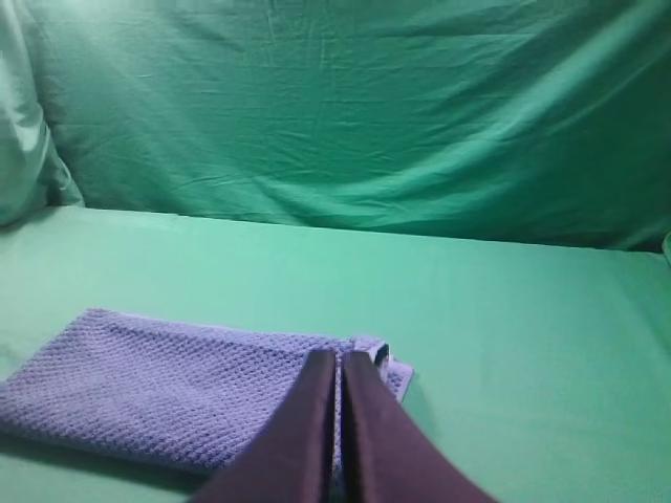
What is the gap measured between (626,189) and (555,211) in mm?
96

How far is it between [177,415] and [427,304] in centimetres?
32.7

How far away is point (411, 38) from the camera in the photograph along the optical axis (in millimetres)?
732

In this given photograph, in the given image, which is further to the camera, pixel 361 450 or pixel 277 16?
pixel 277 16

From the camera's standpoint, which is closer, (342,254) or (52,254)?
(342,254)

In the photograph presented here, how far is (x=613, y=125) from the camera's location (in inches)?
27.18

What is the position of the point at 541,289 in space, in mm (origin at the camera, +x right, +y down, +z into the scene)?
(266, 65, 668)

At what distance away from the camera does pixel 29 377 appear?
0.559 meters

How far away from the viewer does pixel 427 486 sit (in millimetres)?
69

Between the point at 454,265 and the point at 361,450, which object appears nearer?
the point at 361,450

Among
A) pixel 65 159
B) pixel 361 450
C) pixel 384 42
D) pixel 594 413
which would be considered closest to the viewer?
pixel 361 450

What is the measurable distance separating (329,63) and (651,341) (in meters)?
0.564

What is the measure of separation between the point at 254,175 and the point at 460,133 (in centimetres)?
37.3

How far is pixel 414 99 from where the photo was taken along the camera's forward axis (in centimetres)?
77.2

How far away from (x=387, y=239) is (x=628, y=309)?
346 mm

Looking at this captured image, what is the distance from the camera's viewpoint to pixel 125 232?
0.950 m

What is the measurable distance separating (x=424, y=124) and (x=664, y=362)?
1.440ft

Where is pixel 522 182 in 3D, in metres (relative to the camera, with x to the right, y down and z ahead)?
(0.278, -0.083, 0.767)

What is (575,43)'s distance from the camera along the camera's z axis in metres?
0.665

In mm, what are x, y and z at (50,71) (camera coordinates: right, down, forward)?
(-526, -312, 972)

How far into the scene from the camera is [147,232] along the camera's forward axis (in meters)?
0.941

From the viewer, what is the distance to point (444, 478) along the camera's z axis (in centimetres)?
7.1

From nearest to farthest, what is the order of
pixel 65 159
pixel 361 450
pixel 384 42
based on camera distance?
pixel 361 450 → pixel 384 42 → pixel 65 159
